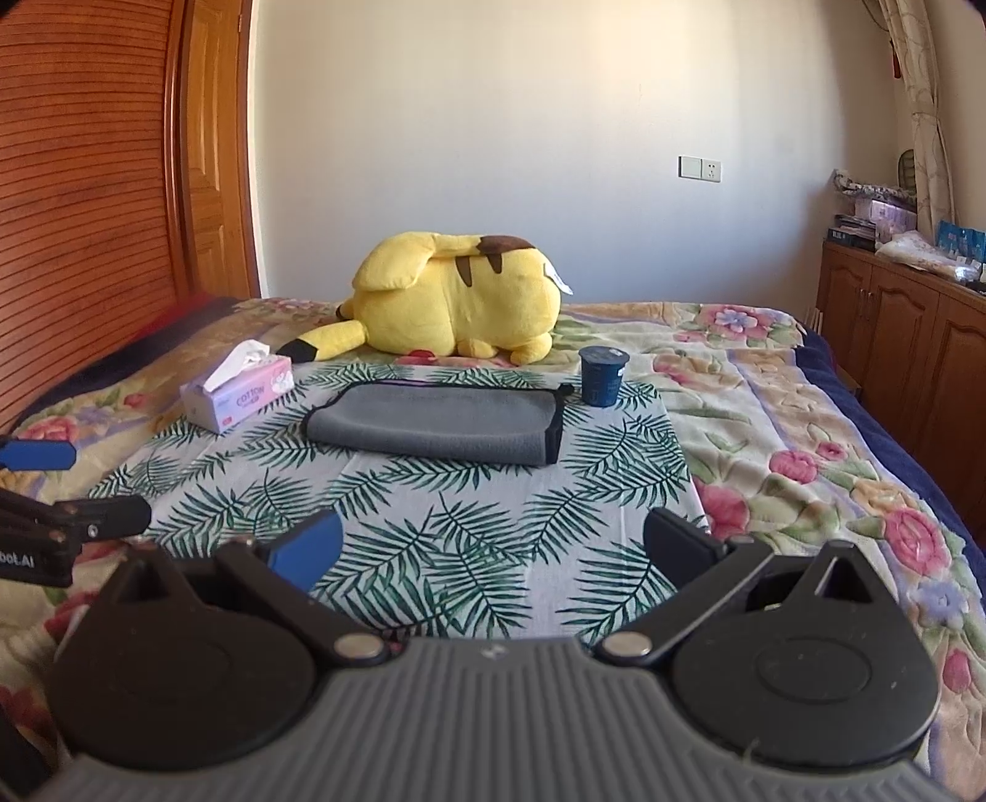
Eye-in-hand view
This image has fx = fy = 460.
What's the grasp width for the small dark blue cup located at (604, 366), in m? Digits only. 0.053
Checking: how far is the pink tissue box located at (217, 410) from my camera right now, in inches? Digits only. 19.8
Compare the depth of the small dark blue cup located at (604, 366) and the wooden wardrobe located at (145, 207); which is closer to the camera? small dark blue cup
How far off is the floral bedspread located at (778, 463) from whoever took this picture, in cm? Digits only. 49.6
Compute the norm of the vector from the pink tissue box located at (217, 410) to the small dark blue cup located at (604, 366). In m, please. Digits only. 0.499
